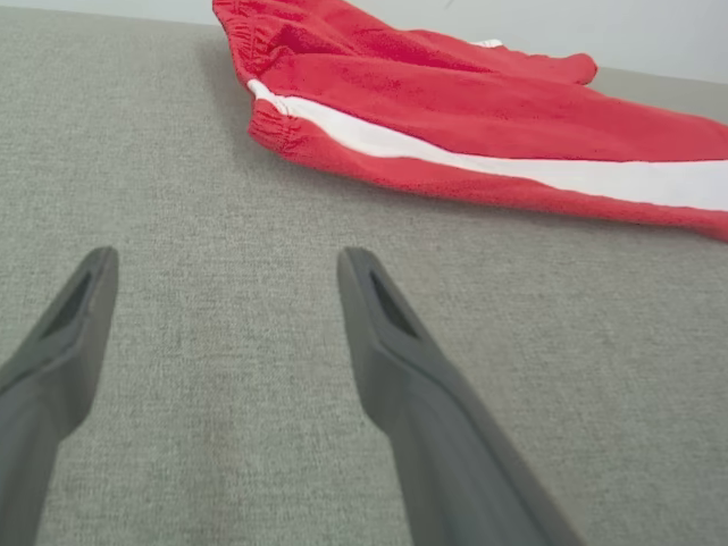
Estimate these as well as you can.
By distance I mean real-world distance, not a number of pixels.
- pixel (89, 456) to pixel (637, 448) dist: 18.7 centimetres.
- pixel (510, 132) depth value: 32.0 centimetres.
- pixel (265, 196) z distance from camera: 24.6 centimetres.
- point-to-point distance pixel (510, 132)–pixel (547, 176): 3.5 centimetres.
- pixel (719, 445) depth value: 24.2 centimetres.
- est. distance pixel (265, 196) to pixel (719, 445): 19.5 centimetres.
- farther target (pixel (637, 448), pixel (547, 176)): Pixel (547, 176).
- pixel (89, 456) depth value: 15.8 centimetres.
